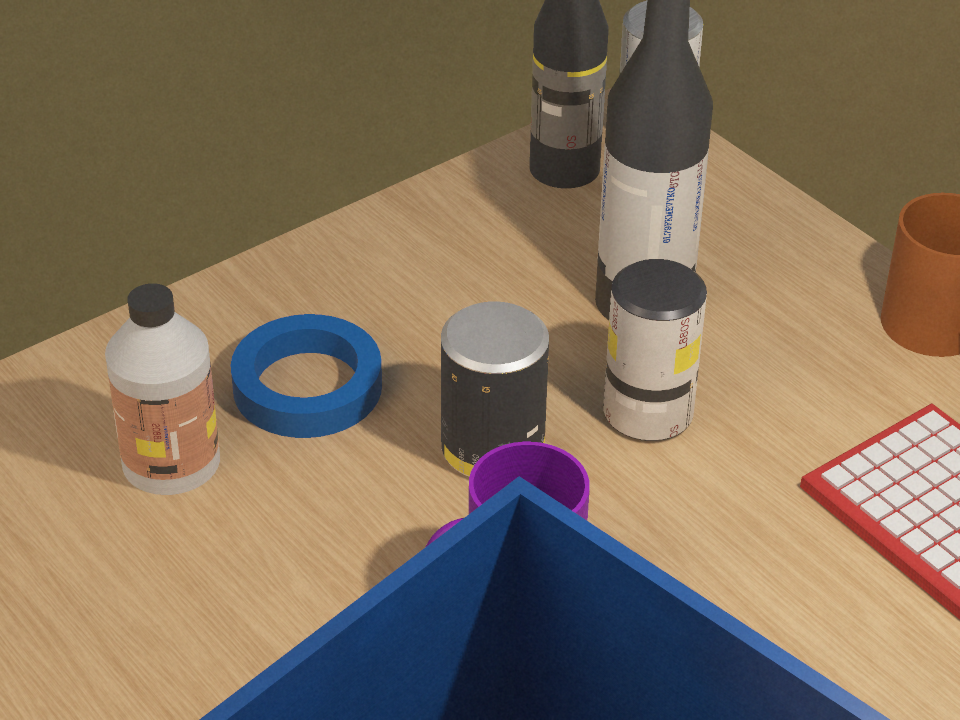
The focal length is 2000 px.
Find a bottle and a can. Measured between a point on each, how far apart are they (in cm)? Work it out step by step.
Bottle: at (162, 396), depth ≈ 133.4 cm
Can: at (653, 349), depth ≈ 137.7 cm
Offset across the image ≈ 33.3 cm
Depth offset = 137.7 - 133.4 = 4.3 cm
Total distance = sqrt(offset across the image^2 + depth offset^2) = sqrt(33.3^2 + 4.3^2) = 33.6 cm
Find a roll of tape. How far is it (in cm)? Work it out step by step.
Location: (306, 410)
Edge pixels: (232, 376), (381, 376)
Size in the image = 381 - 232 = 149 px
Real size ≈ 10.8 cm
Depth = focal length * real size / size in the image = 2000 * 10.8 / 149 = 145.0 cm
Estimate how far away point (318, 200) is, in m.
2.79
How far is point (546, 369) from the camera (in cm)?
136.9
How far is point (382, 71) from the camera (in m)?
3.03
